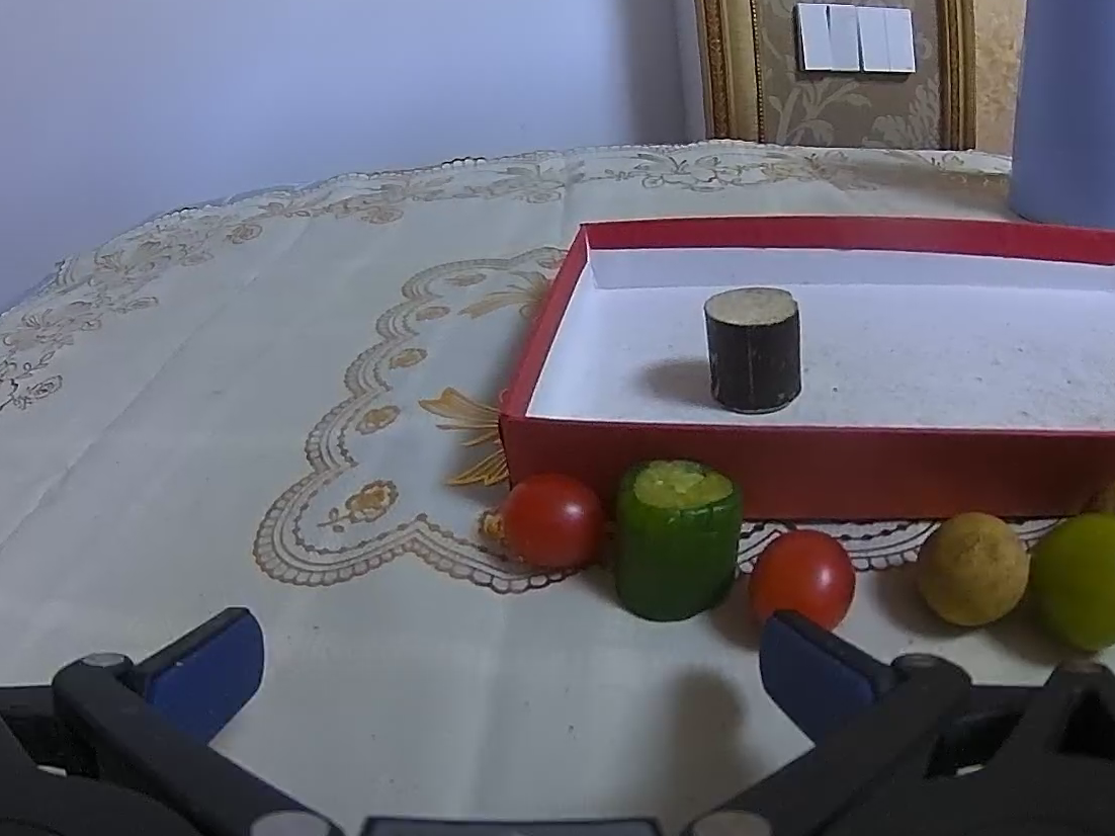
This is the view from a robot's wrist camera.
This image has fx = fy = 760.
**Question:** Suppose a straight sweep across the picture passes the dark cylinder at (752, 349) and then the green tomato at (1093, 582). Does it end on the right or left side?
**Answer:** Right

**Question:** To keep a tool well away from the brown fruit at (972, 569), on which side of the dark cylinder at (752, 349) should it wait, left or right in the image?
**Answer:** Left

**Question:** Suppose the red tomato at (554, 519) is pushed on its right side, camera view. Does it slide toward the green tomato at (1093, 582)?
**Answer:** No

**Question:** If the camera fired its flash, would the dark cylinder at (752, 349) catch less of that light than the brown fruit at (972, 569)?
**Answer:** Yes

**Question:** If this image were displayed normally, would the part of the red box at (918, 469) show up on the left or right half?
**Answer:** Right

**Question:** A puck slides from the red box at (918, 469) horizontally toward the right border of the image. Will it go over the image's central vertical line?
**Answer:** No

